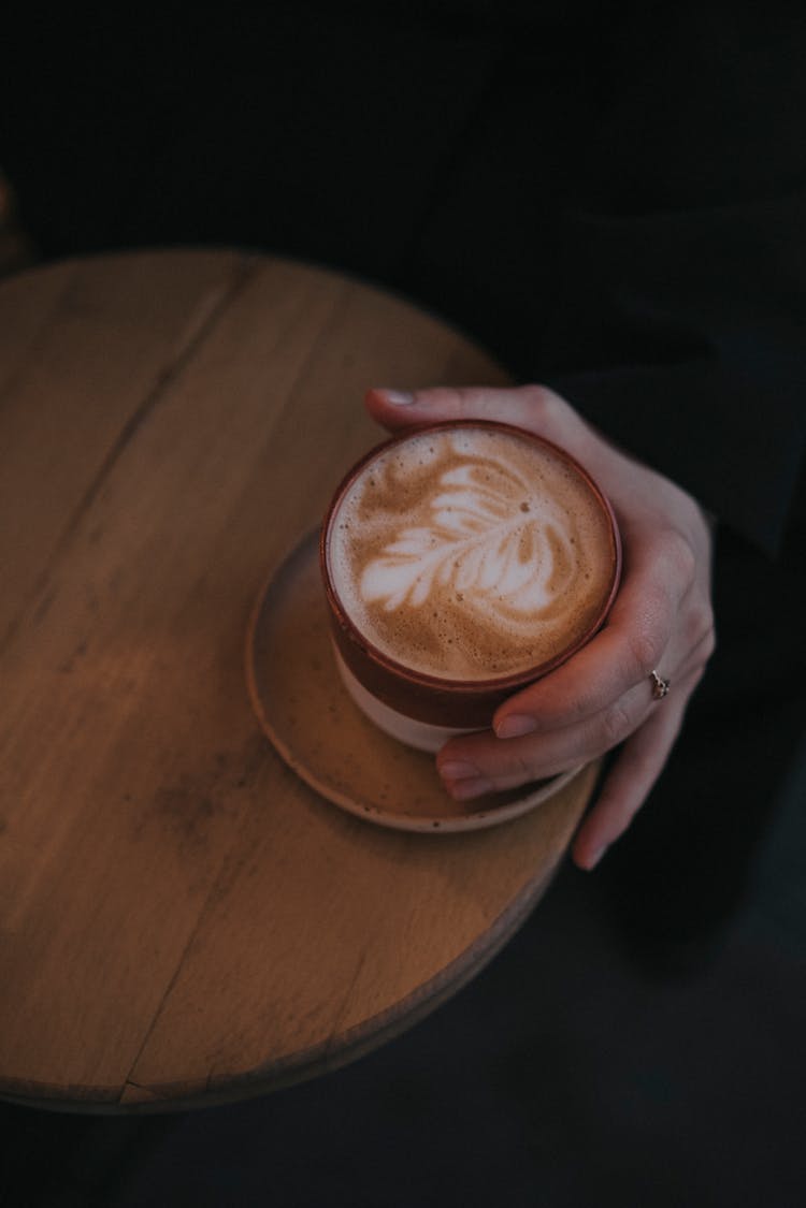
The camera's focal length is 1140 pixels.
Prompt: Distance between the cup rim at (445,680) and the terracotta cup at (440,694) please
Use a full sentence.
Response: distance from the cup rim at (445,680) to the terracotta cup at (440,694) is roughly 7 millimetres

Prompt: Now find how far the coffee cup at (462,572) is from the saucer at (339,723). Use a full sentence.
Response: The distance from the saucer at (339,723) to the coffee cup at (462,572) is 75 millimetres.

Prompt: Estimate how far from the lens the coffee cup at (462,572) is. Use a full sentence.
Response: The camera sees the coffee cup at (462,572) at a depth of 342 millimetres.

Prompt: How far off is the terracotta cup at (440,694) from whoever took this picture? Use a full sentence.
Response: Looking through the camera, the terracotta cup at (440,694) is about 321 millimetres away.

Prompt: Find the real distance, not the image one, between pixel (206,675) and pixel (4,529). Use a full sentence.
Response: Going straight from pixel (206,675) to pixel (4,529) covers 101 millimetres.

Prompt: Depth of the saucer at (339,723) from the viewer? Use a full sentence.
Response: The saucer at (339,723) appears at a camera distance of 382 millimetres.

